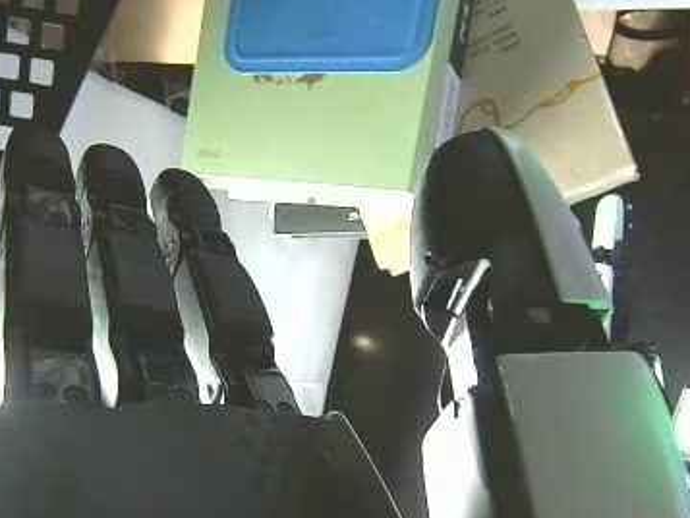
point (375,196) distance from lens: 0.397m
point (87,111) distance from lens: 0.431m
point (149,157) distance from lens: 0.483m
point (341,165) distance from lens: 0.387m
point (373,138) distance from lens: 0.384m
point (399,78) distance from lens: 0.383m
